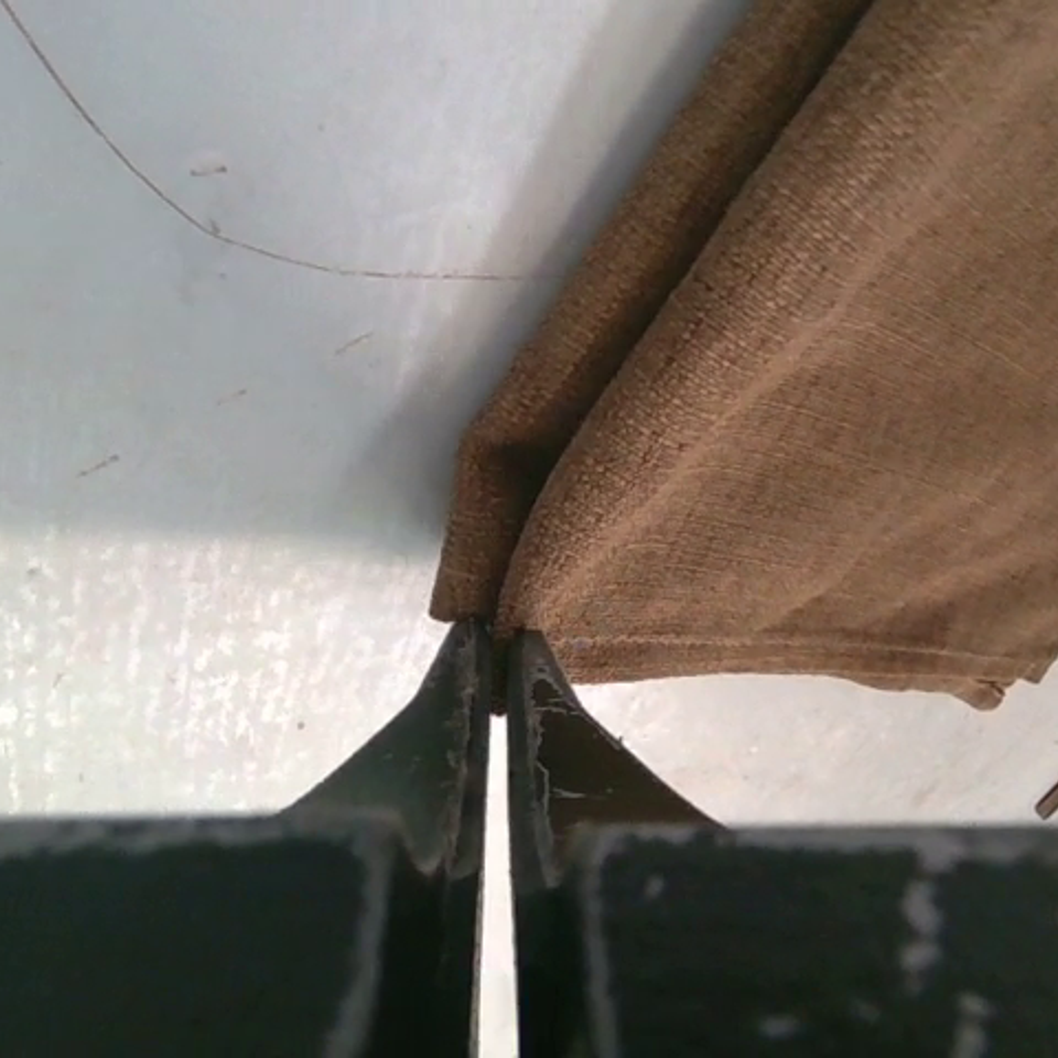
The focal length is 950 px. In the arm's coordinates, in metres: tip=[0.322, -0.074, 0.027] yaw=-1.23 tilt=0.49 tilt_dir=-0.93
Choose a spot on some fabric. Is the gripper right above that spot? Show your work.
Fabric: at (1008, 236)
Where the gripper would land: (465, 584)
Offset right in the picture ≈ 0.103 m
Offset up in the picture ≈ 0.041 m
Picture right, in the arm's axes = (cos(yaw), sin(yaw)) = (cos(-1.23), sin(-1.23)) = (0.334, -0.942)
Picture up, in the arm's axes = (-sin(yaw), cos(yaw)) = (0.942, 0.334)
Move = offset right × picture right + offset up × picture up = 0.103 × (0.334, -0.942) + 0.041 × (0.942, 0.334) = (0.073, -0.083) m
Target = tip + move = (0.322, -0.074) + (0.073, -0.083) = (0.395, -0.157) m
Length of the move = √(0.073² + (-0.083)²) = 0.111 m
Lined up (within 0.02 m)? 0.111 ≥ 0.02, so no
